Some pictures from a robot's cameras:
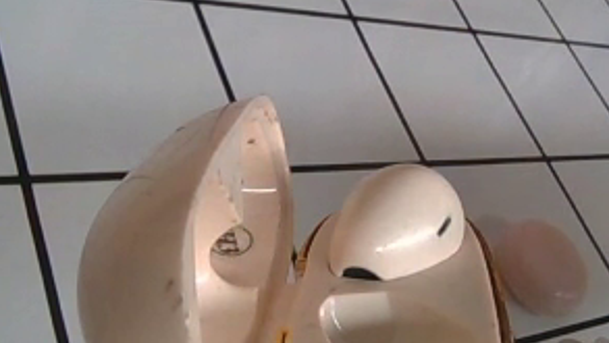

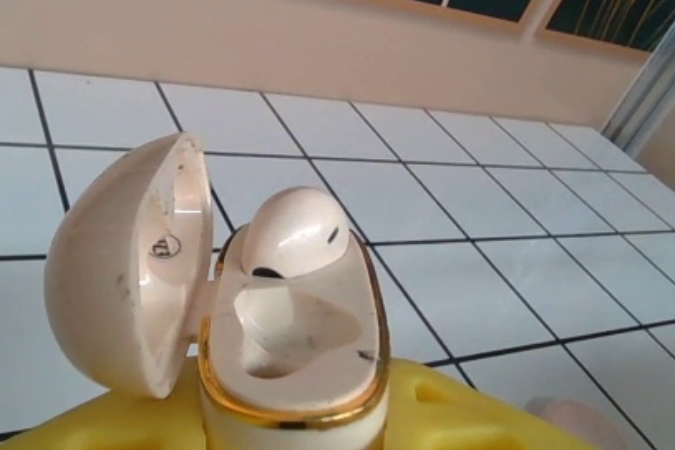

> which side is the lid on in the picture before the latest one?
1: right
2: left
2
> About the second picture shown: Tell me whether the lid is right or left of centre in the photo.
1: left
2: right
1
